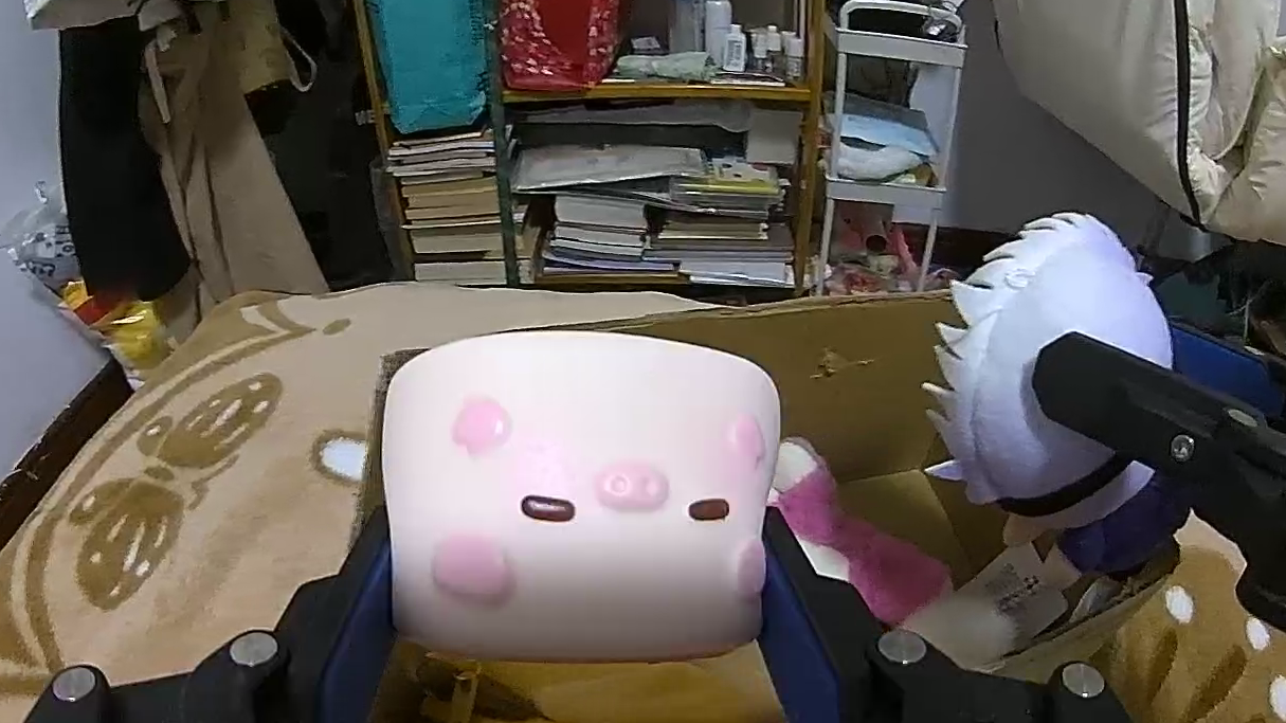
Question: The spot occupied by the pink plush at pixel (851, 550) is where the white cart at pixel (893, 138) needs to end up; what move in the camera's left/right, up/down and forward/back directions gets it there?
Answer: Left by 389 mm / down by 403 mm / back by 668 mm.

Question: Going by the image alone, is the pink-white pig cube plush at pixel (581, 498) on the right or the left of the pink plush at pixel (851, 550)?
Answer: Left.

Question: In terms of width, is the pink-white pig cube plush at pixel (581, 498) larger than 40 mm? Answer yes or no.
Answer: Yes.

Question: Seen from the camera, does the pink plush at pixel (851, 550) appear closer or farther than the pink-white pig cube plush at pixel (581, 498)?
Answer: Farther.

